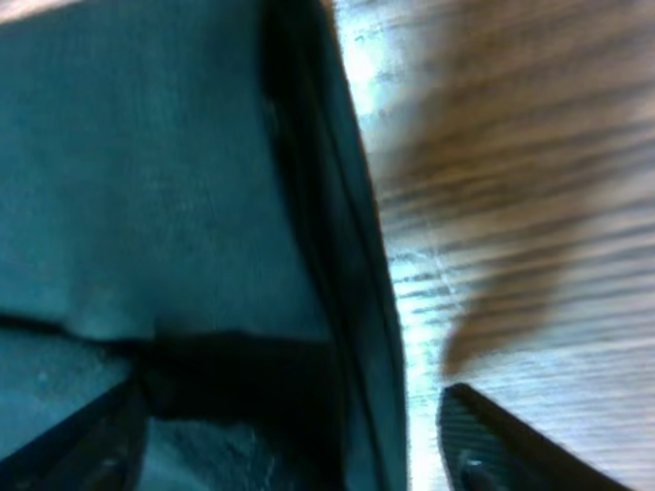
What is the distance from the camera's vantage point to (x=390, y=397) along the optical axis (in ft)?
0.335

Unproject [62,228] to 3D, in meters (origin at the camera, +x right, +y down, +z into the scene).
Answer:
(-0.056, -0.004, 0.089)

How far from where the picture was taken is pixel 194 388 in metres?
0.105

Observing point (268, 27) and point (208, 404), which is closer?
point (268, 27)

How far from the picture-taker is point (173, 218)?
0.280 feet

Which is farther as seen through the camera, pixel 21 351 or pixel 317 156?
pixel 21 351

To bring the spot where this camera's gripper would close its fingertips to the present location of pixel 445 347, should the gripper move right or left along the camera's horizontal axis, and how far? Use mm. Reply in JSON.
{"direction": "right", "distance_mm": 34}

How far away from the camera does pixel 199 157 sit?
79 mm

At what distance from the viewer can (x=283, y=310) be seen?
0.091 metres

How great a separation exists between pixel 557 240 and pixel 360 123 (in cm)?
4.2

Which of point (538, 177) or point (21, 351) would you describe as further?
point (21, 351)

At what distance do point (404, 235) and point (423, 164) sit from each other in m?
0.015

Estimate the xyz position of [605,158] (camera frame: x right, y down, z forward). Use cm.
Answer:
(4.6, -1.4, 7.6)

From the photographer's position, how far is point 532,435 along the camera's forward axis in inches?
2.78

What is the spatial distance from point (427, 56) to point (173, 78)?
0.042 meters

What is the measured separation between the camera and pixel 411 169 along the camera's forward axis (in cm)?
8.2

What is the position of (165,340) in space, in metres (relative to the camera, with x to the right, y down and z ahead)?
(-0.037, 0.022, 0.099)

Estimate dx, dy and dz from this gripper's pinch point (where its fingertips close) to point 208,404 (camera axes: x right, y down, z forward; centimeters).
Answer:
(-2.1, 0.4, 1.0)

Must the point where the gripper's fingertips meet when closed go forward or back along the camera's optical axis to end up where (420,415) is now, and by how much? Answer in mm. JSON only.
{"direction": "forward", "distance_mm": 17}

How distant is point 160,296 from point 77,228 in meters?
0.023

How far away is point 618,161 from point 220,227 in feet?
0.229

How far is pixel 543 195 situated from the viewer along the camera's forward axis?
81 millimetres

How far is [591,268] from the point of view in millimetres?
86

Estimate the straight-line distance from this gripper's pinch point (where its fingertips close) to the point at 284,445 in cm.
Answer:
2.1
